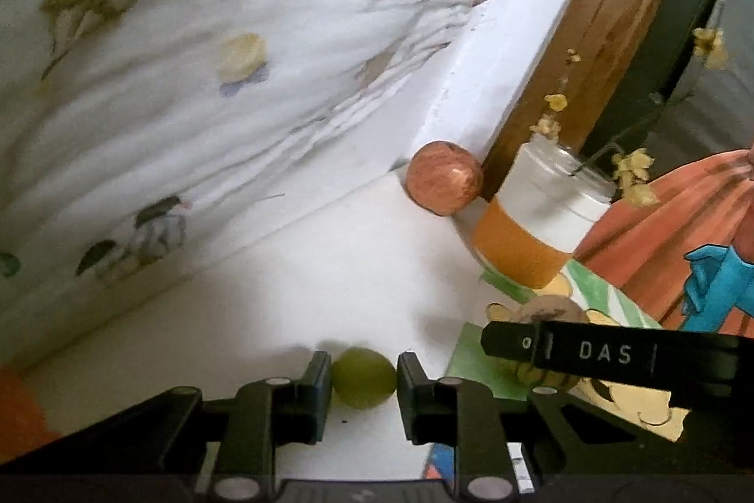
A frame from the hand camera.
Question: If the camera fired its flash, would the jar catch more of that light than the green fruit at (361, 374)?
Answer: no

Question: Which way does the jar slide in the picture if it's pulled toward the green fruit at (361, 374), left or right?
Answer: left

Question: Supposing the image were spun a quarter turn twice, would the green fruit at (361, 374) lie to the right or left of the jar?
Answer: right

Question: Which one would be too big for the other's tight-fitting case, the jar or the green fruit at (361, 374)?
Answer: the jar

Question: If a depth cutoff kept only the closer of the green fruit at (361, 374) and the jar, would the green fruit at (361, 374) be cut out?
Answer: no

